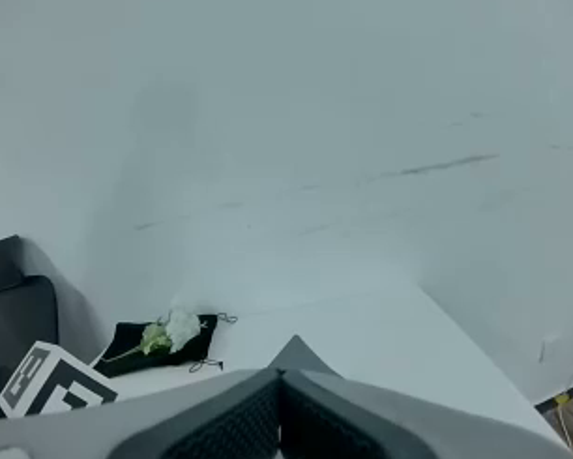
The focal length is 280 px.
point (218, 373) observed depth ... 21.3 in
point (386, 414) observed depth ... 2.6 in
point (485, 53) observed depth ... 23.8 in
